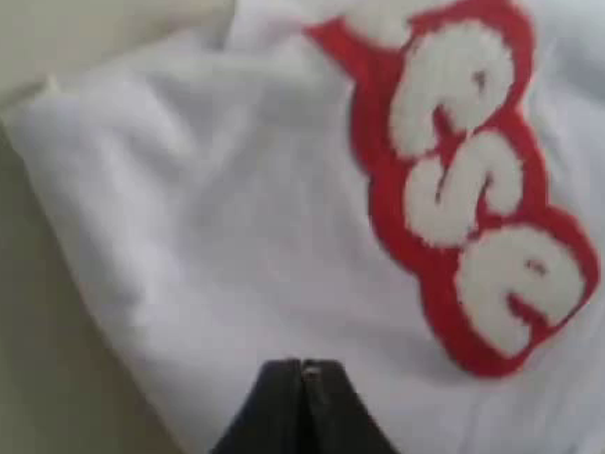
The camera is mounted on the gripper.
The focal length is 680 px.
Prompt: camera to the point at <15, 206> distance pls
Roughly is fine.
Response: 7 inches

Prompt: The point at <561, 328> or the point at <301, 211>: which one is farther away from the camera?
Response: the point at <561, 328>

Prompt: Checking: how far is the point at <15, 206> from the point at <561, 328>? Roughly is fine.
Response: 7 inches

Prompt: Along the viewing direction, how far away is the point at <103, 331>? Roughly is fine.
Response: 7 inches

